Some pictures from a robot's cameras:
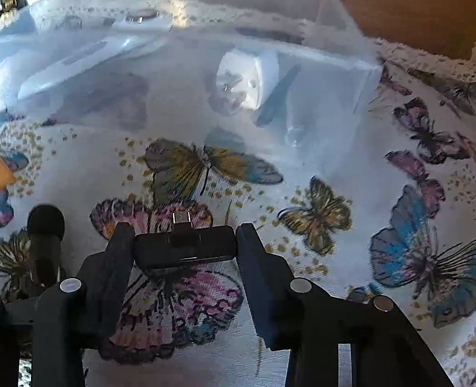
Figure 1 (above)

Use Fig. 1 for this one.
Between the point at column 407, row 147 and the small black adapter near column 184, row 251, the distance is 17.7 centimetres.
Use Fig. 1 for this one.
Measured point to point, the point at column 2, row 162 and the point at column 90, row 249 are 7.3 centimetres apart.
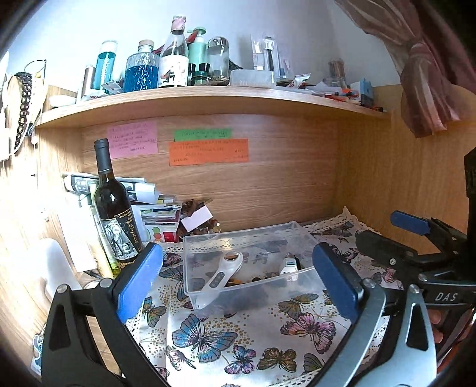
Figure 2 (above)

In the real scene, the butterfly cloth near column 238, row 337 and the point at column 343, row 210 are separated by 48.5 centimetres, point to point.
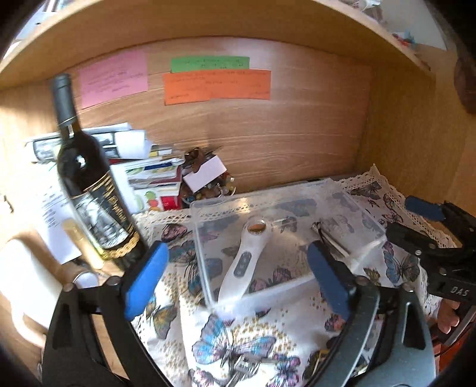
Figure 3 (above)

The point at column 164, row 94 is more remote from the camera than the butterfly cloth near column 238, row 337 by 11.4 centimetres.
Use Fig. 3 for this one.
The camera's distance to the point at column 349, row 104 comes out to 37.5 centimetres.
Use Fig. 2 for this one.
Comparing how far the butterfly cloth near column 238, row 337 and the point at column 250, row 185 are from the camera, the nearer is the butterfly cloth near column 238, row 337.
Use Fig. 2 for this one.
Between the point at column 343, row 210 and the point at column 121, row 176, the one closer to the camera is the point at column 121, row 176.
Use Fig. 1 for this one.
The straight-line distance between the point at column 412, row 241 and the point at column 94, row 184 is 18.5 centimetres.
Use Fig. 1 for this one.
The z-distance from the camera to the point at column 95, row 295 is 7.1 centimetres.
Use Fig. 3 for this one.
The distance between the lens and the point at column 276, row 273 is 23.9 centimetres.
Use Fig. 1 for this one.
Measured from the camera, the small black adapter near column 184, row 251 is 11.6 centimetres away.
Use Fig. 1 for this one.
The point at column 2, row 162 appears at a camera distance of 11.7 centimetres.
